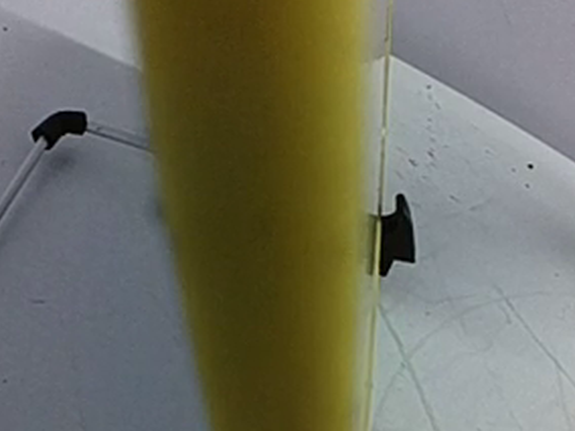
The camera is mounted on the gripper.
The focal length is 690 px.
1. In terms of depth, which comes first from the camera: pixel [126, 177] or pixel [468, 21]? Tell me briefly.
Looks like pixel [126, 177].
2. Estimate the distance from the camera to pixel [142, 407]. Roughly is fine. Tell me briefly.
Maybe 21 centimeters.
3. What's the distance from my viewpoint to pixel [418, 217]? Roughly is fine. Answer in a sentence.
It's roughly 37 centimeters from the lens.
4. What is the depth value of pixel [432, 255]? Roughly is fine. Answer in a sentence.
I'd estimate 35 centimeters.
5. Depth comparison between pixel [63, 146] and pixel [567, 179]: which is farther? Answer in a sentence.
That's pixel [567, 179].
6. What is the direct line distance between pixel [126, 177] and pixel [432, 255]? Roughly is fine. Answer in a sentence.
My estimate is 16 centimeters.
